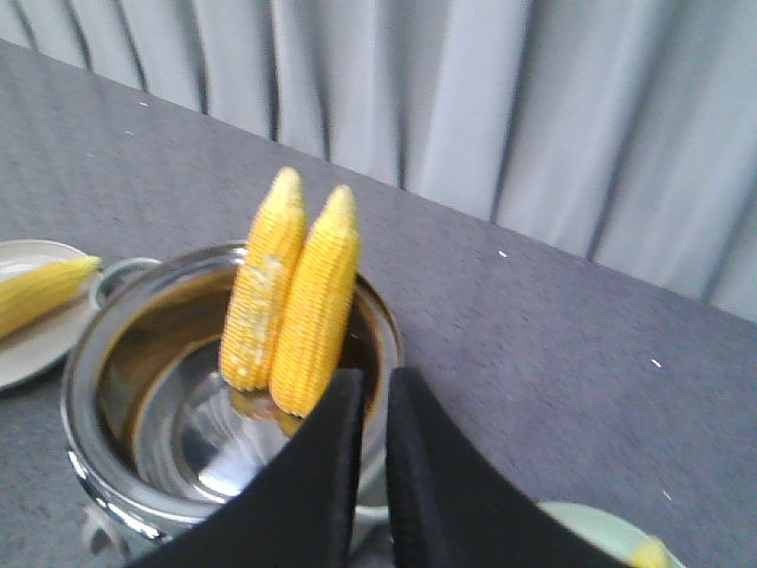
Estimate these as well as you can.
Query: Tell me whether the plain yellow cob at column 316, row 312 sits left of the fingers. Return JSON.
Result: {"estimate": true}
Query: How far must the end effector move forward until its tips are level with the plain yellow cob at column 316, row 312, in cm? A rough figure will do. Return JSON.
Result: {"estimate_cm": 30}
